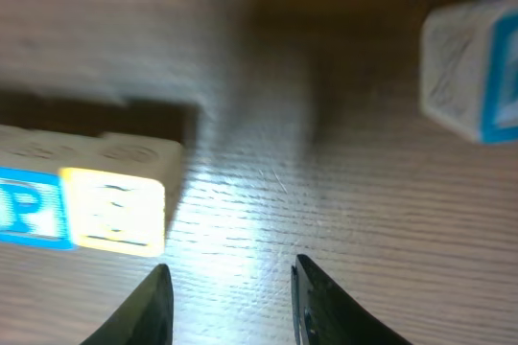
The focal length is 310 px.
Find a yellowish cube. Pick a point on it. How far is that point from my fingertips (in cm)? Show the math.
Where the fingertips would meet: at (222, 285), depth ≈ 9.5 cm
Yellowish cube: at (116, 211), depth ≈ 9.7 cm
Ahead = object depth − fingertip depth = 9.7 − 9.5 = 0.2 cm
Right of the fingertips ≈ -3.3 cm
Down from the fingertips ≈ -2.2 cm
Total distance = √(ahead² + right² + down²) = √(0.2² + (-3.3)² + (-2.2)²) = 4.0 cm
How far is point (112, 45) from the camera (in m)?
0.105
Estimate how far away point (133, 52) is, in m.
0.105
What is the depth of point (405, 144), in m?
0.110
